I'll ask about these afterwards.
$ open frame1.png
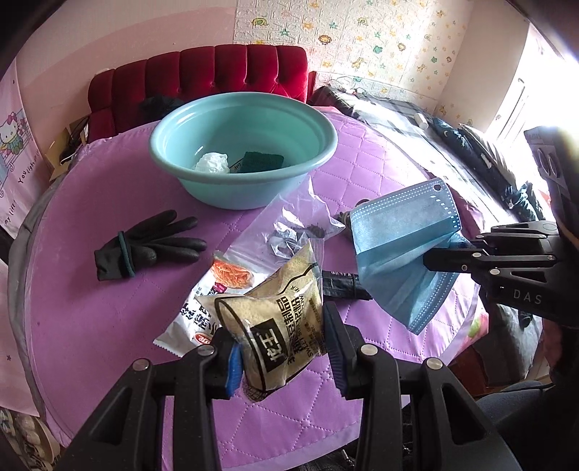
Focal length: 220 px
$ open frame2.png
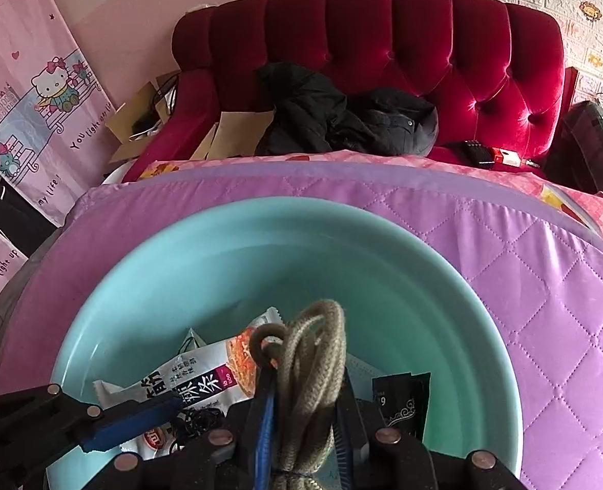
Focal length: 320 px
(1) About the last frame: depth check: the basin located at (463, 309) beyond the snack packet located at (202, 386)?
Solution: no
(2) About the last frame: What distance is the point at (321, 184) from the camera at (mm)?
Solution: approximately 321 mm
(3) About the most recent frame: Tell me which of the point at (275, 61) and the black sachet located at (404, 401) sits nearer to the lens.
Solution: the black sachet located at (404, 401)
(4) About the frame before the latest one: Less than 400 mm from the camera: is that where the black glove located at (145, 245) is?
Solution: yes
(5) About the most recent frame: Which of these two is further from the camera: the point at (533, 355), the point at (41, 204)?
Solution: the point at (41, 204)
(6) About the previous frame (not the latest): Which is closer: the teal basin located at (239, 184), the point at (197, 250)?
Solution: the teal basin located at (239, 184)
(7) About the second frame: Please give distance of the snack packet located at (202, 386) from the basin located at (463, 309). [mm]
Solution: approximately 149 mm
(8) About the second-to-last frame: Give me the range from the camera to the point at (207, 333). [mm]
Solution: approximately 193 mm
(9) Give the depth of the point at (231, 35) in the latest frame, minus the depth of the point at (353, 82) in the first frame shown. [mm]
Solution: -379 mm
